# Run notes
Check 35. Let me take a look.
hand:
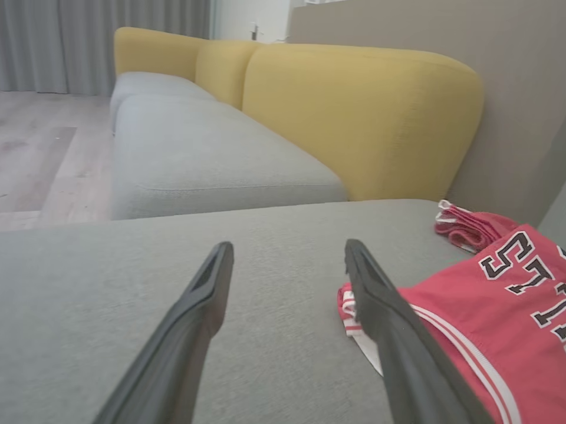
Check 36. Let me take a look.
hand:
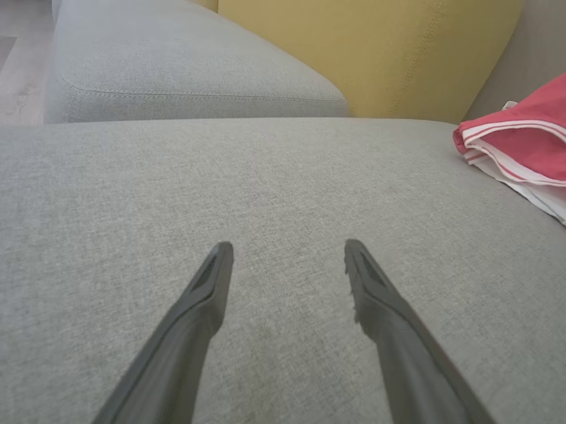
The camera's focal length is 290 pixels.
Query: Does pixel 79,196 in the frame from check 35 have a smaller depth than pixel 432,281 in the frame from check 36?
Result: Nope.
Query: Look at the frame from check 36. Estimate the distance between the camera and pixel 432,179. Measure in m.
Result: 0.276 meters.
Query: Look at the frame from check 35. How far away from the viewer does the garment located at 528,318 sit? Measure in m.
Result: 0.231 meters.
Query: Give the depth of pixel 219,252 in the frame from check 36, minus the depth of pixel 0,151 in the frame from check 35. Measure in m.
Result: -1.349 meters.
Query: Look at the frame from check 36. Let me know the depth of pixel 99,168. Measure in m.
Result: 0.188 meters.
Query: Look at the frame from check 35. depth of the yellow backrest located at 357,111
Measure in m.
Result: 0.818 meters.
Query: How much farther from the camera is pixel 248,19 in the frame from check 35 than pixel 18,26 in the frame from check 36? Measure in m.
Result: 0.578 meters.
